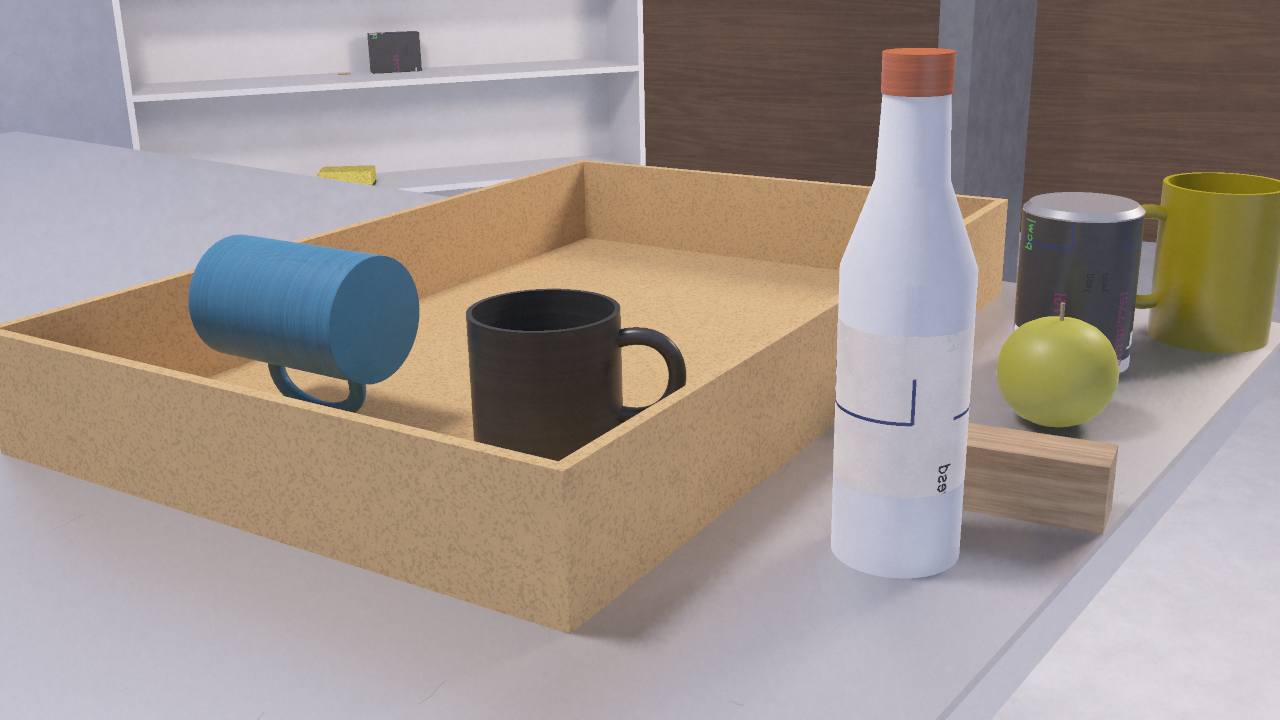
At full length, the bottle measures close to 23 centimetres.
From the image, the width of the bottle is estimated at 6 centimetres.
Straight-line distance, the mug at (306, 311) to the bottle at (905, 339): 33 centimetres.
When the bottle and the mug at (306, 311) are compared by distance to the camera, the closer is the bottle.
